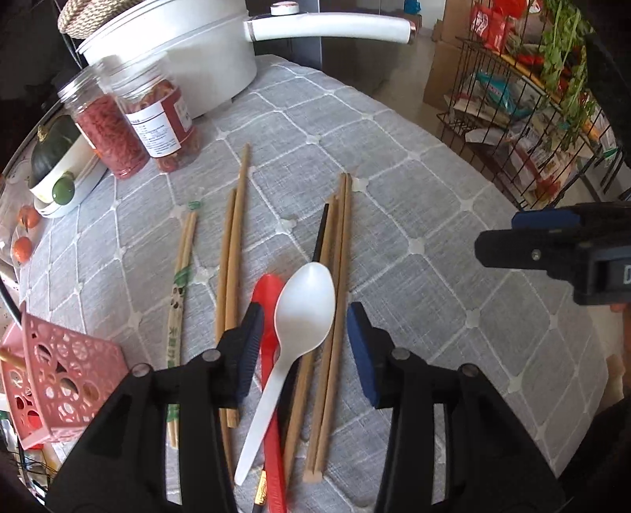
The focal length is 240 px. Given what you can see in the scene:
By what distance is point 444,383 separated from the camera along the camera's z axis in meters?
0.06

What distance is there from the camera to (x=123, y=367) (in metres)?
0.13

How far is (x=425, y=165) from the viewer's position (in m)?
0.20

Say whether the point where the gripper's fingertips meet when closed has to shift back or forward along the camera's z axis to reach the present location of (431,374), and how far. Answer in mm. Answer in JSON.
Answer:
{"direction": "back", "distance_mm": 64}

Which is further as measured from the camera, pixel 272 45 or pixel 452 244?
pixel 272 45

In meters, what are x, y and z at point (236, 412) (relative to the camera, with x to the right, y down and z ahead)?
(-0.043, 0.103, 0.123)

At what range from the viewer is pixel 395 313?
0.15m

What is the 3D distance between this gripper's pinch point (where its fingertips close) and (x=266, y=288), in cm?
3.5

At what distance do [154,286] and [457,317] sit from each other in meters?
0.23

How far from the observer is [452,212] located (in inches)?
7.00

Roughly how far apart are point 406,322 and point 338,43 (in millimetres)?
514

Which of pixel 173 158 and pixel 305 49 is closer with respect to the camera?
pixel 173 158

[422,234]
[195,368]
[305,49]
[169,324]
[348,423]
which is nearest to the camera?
[195,368]

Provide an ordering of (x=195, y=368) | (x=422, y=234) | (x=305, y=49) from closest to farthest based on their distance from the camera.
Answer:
(x=195, y=368) → (x=422, y=234) → (x=305, y=49)

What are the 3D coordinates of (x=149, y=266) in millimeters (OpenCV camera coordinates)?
(-131, 15, 175)

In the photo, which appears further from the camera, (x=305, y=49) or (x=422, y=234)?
(x=305, y=49)

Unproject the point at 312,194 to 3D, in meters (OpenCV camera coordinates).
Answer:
(0.006, -0.044, 0.195)

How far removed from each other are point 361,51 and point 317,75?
14.14 inches

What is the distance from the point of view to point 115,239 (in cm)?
18.8

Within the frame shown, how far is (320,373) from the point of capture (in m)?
0.14

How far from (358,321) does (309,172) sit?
0.475 feet

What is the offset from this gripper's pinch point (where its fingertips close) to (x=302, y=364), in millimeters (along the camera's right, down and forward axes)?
(-1, 36, 5)

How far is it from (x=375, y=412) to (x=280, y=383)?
0.206 feet

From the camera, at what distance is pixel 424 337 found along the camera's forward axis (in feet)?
0.46

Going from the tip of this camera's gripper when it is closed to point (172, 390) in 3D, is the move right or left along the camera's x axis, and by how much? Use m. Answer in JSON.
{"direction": "left", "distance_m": 0.044}

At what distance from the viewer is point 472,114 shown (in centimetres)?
31.7

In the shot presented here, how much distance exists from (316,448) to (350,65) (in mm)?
681
